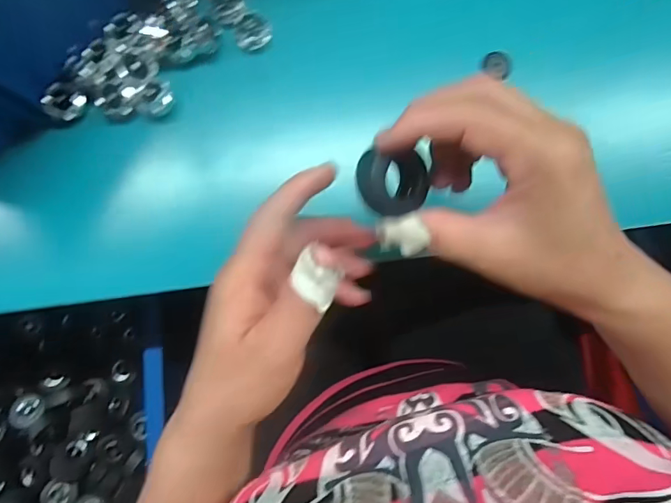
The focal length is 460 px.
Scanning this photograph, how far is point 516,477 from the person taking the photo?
0.203 meters

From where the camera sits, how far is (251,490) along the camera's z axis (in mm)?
237

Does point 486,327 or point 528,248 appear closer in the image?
point 528,248

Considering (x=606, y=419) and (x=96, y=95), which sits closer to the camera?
(x=606, y=419)

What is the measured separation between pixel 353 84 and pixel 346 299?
242mm

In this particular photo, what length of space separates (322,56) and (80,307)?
1.262 feet

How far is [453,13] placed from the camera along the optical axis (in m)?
0.398

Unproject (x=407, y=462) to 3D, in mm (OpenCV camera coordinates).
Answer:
(37, 107, 231)

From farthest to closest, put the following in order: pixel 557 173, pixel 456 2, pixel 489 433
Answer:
pixel 456 2, pixel 489 433, pixel 557 173

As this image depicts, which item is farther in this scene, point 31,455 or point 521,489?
point 31,455

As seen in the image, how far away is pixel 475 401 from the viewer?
0.841 feet

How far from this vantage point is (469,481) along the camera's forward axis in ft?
0.686

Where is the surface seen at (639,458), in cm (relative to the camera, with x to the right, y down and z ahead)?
(13.6, 9.3, 20.4)

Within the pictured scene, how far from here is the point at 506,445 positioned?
223mm

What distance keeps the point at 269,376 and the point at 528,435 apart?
130 millimetres

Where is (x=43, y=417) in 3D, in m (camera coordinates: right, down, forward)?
(-0.312, 0.178, 0.487)

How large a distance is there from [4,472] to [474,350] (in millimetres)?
531

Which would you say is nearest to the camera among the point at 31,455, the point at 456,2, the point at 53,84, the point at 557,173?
the point at 557,173

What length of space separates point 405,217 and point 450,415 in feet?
0.372

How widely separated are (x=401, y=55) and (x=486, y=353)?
1.099 feet

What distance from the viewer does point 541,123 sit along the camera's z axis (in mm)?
190

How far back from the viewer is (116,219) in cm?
46.2

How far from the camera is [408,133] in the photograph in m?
0.205
